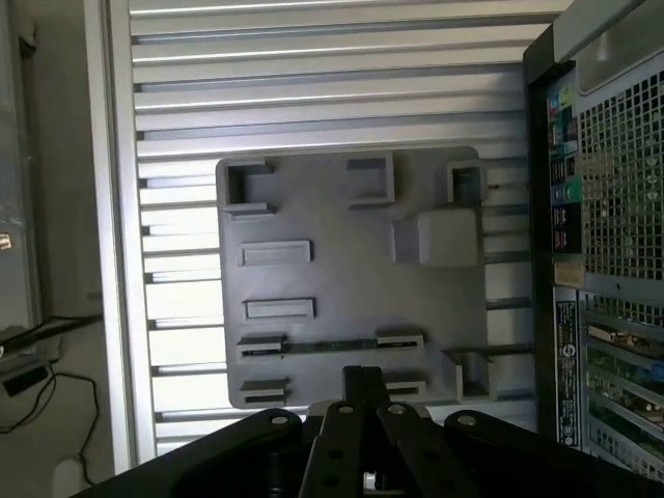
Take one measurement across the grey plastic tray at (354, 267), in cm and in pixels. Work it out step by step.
Actual size ≈ 21.6 cm
Edges: (223, 284), (484, 272)
Size in the image = sqrt((484 - 223)^2 + (284 - 272)^2) = 261 px
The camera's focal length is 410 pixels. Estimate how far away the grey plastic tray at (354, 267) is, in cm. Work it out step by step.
Depth = focal length * actual size / size in the image = 410 * 21.6 / 261 = 33.9 cm
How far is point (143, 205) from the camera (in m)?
0.35
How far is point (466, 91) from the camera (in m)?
0.34
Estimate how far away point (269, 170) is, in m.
0.32
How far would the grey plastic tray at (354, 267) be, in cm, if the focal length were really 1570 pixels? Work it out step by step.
Depth = focal length * actual size / size in the image = 1570 * 21.6 / 261 = 129.9 cm
